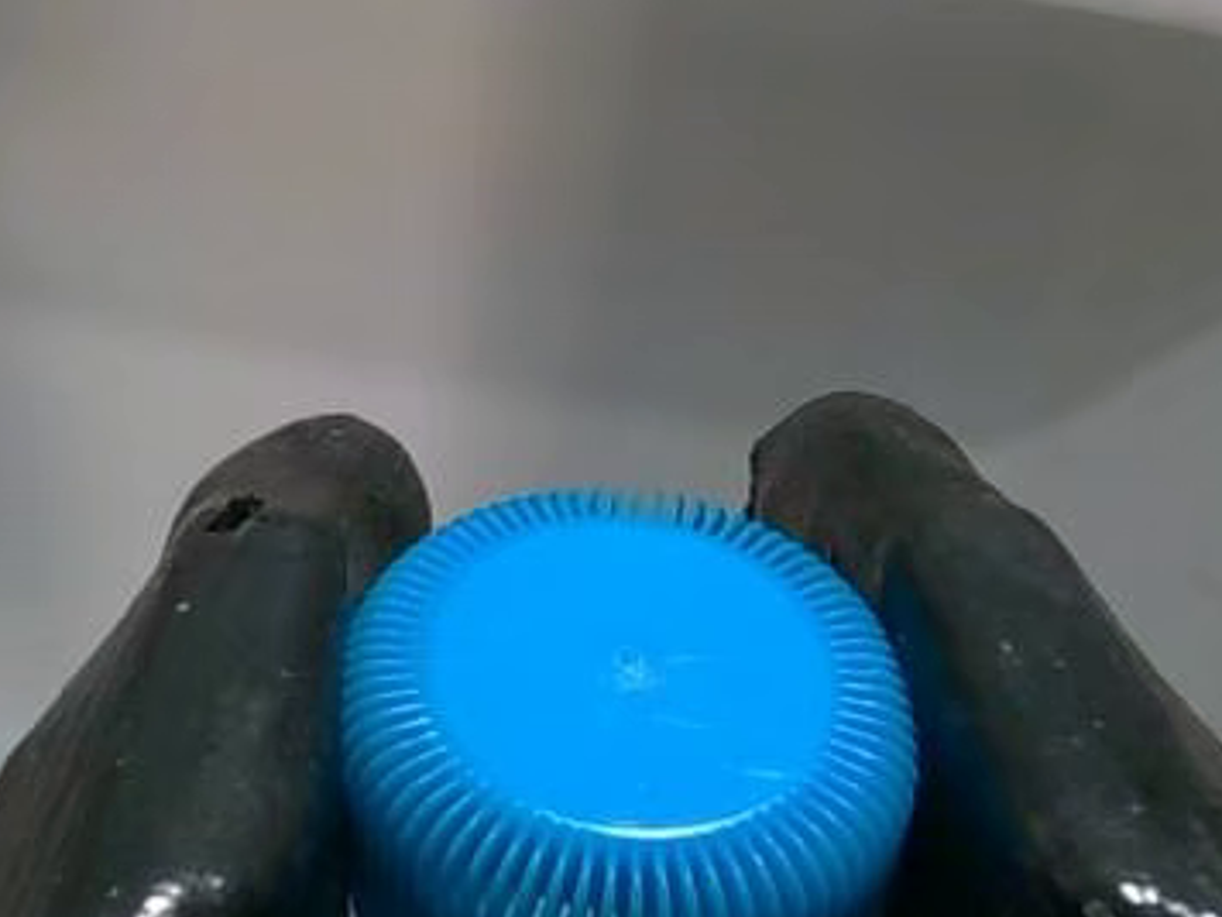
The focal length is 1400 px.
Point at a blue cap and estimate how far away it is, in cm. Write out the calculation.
Pixel: (629, 743)
Endpoints: (351, 803), (907, 803)
Size in pixels = 907 - 351 = 556 px
Real size: about 2.6 cm
Depth = focal length * real size / size in pixels = 1400 * 2.6 / 556 = 6.5 cm
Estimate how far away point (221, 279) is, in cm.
19.8
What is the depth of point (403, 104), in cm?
17.7
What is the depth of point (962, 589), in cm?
7.1
